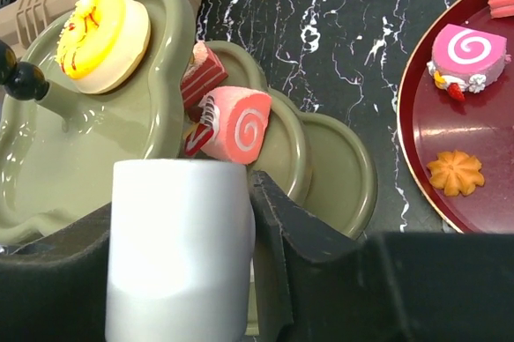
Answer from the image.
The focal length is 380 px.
Input: Sliding the pink swirl pastry at (470, 57) straight sideways in the image until it meets the yellow pastry at (104, 40), which direction would it travel: right or left? Answer in JSON.
Output: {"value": "left"}
Input: If you ran np.flipud on the photo, which side would the pink swirl pastry at (470, 57) appear on, left or right? Answer in JSON.
Output: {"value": "right"}
Input: Suppose both were swapped for identical balls at the same spots. Which ball would appear tinier, the yellow pastry at (104, 40) or the pink swirl pastry at (470, 57)? Answer in JSON.
Output: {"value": "the pink swirl pastry"}
Input: If this photo were cut into a left photo and a right photo, which one, right or left, would the yellow pastry at (104, 40) mostly fit into? Answer in JSON.
Output: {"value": "left"}
Input: Would turning the camera right reduce the error in centring the red plate at (511, 116)? Answer in JSON.
Output: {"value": "yes"}
Input: Is the claim 'the red plate at (511, 116) is not on the left side of the photo' correct? Answer in JSON.
Output: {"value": "yes"}
